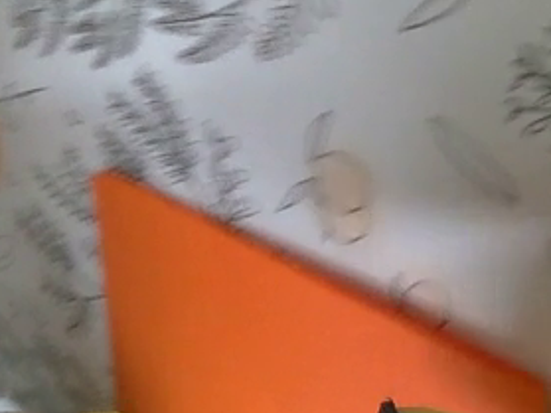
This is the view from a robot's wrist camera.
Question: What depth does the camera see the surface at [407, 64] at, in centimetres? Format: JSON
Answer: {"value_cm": 9.6}

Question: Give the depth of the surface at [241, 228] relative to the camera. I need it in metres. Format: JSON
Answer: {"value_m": 0.128}

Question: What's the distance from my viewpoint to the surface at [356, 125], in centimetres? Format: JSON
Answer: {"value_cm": 10.4}

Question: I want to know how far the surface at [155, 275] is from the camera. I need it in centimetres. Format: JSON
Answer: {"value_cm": 15.1}

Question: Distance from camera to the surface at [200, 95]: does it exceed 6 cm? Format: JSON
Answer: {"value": true}

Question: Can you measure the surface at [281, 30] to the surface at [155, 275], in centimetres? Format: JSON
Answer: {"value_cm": 6.3}

